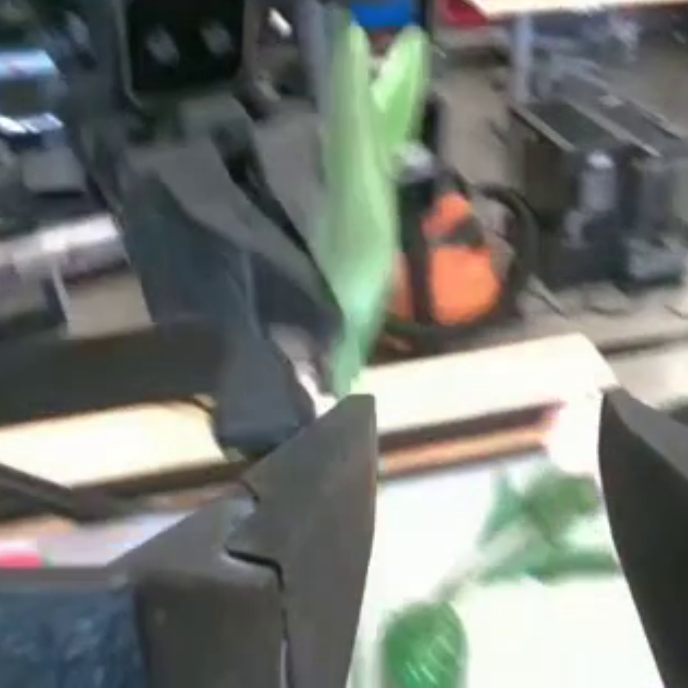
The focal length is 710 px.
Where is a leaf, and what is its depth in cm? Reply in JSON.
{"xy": [423, 641], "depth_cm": 50.2}
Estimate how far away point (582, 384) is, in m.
0.793
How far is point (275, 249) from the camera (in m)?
0.191
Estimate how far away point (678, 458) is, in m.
0.083
